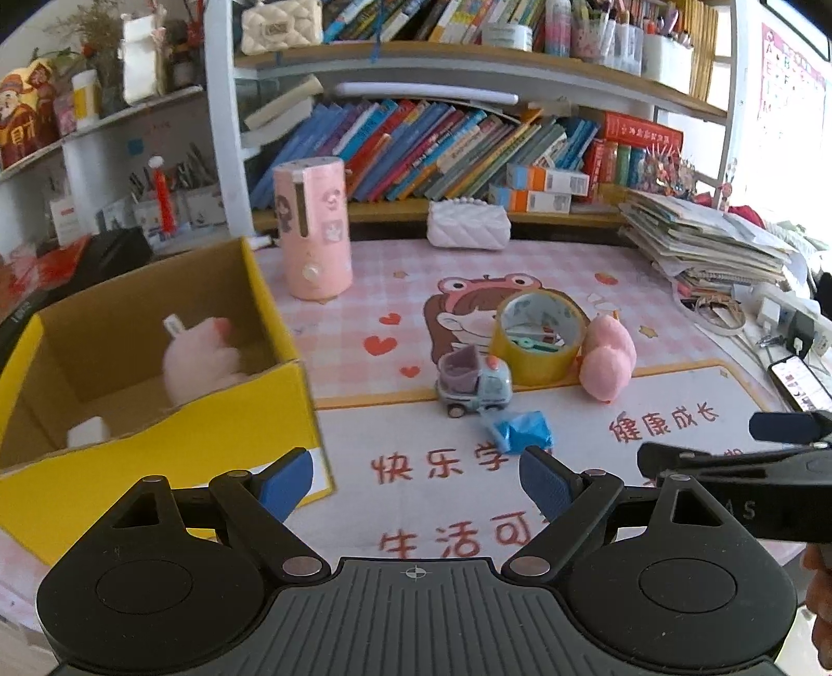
Prompt: What's the actual width across the small toy truck? (Unit: cm) Just the number.
Response: 5.8

Prompt: how far away is the yellow tape roll from the camera in this shot
(Unit: cm) Just the number.
Response: 37.1

